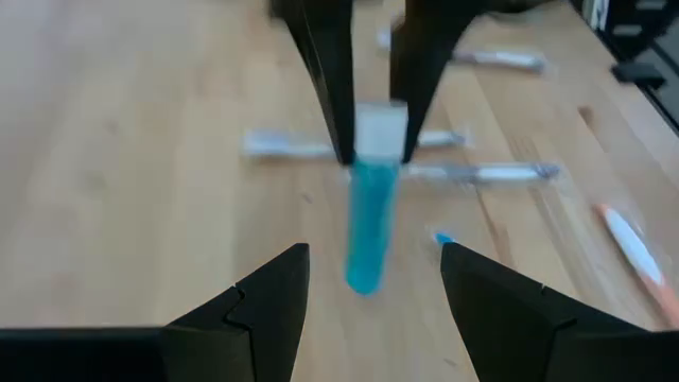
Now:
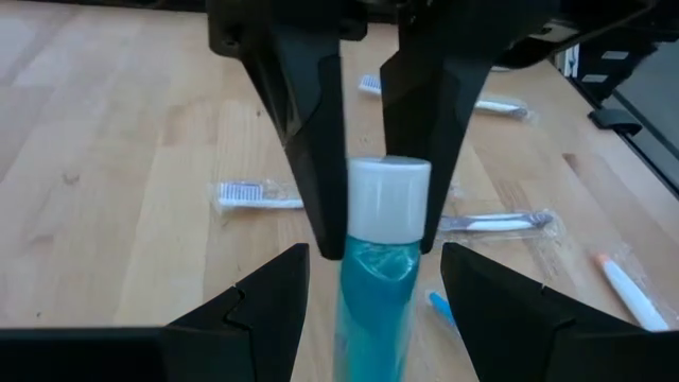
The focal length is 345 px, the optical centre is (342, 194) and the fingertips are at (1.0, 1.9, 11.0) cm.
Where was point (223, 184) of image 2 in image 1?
[250, 134]
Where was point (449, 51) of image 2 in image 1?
[440, 14]
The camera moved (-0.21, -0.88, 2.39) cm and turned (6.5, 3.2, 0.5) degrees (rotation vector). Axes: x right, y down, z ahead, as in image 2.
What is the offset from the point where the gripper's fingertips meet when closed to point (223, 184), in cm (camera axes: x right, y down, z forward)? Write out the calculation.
In image 1: (250, 134)
Lens distortion: small
Corrected for the turn = (250, 134) rotated by (-6.5, -3.2, -0.5) degrees = (230, 174)
Parallax in y = 174 - 184 = -10 px
Pixels from centre = 174 - 194 = -20 px
Depth = (focal length * move down - pixels from centre * move ahead) / parallax = (345 * (-0.88) - (-20) * 2.39) / (-10) = (-303.6 - (-47.8)) / (-10) = -255.8 / (-10) = 25.6 cm
Right of the camera = (x - centre x) * depth / focal length = (223 - 342) * 25.6 / 345 = -8.8 cm
Down from the camera = (y - centre y) * depth / focal length = (184 - 194) * 25.6 / 345 = -0.7 cm
Offset = (right, down, depth) - fingertips = (-8.8, -0.7, 25.6) - (1.0, 1.9, 11.0) = (-9.8, -2.6, 14.6) cm
Between the fingers? no
